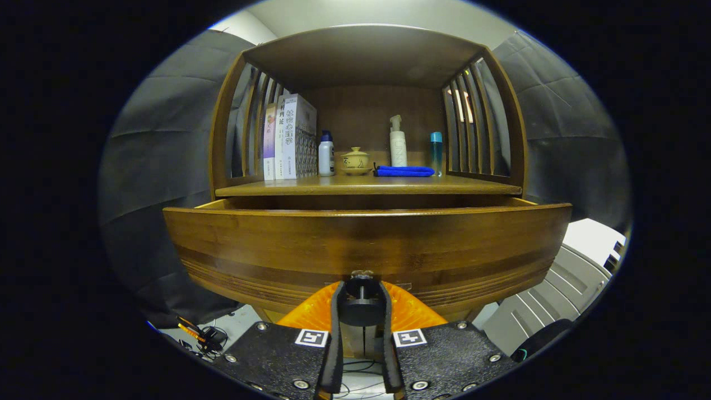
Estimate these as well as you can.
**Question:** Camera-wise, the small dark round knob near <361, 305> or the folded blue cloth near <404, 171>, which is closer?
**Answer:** the small dark round knob

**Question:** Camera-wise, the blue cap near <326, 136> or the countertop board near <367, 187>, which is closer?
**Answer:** the countertop board

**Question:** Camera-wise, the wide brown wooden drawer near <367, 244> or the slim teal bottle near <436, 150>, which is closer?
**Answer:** the wide brown wooden drawer

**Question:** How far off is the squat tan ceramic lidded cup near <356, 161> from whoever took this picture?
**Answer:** about 0.452 meters

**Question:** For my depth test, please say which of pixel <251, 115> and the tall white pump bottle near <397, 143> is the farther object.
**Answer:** the tall white pump bottle near <397, 143>

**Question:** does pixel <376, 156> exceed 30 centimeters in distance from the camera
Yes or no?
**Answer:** yes

